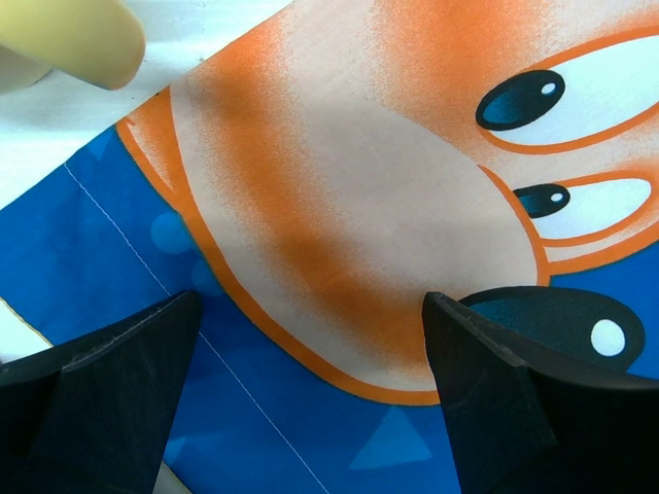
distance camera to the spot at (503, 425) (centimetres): 8.3
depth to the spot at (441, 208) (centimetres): 14.7
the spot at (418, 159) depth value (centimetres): 14.3
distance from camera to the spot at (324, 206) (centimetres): 14.3
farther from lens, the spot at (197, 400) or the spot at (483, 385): spot at (197, 400)
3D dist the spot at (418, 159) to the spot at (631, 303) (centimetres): 10.8
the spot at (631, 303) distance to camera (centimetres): 16.2
